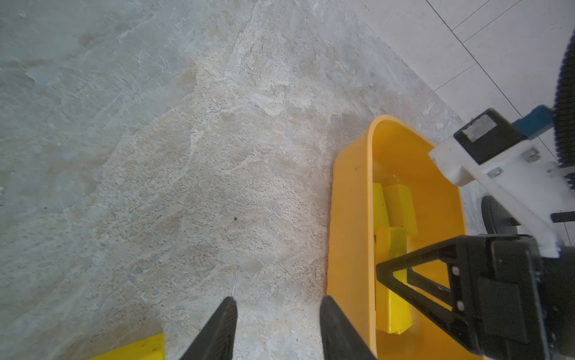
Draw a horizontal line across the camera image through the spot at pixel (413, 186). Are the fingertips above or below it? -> In the camera image, the fingertips are below the spot at pixel (413, 186).
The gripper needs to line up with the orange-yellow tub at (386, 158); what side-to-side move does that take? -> That's 0.145 meters right.
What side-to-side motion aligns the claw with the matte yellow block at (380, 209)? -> 0.119 meters right, more or less.
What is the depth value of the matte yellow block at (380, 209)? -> That's 0.238 meters.
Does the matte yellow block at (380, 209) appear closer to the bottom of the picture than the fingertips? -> No.
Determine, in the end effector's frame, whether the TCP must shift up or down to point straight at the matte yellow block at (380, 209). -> Go down.
